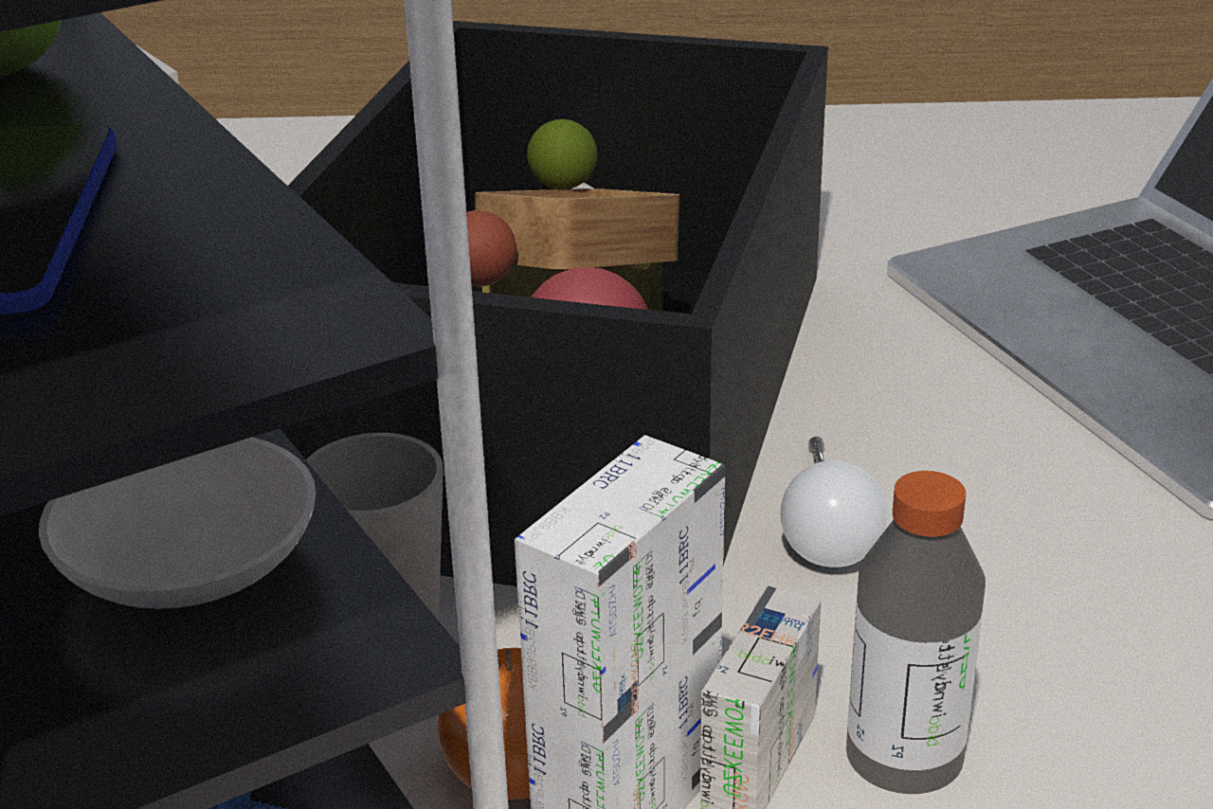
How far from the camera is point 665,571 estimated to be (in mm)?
687

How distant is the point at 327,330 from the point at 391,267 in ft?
1.740

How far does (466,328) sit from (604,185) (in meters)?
0.660

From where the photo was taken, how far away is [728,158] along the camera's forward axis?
45.51 inches

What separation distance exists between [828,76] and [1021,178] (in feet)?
9.099

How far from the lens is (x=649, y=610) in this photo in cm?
68.6

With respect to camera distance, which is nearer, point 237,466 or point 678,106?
point 237,466

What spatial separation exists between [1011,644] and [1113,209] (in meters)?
0.502

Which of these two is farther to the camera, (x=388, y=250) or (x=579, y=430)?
(x=388, y=250)

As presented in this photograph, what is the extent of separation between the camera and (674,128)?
1154 mm

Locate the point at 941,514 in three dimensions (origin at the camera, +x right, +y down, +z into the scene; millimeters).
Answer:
(139, 46, 710)

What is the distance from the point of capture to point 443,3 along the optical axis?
0.488 meters

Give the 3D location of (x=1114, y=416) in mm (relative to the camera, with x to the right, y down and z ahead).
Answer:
(303, 7, 1020)

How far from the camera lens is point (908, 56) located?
4134 millimetres

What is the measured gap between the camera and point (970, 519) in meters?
0.955

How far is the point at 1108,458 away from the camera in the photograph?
1004 millimetres

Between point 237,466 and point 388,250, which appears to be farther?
point 388,250
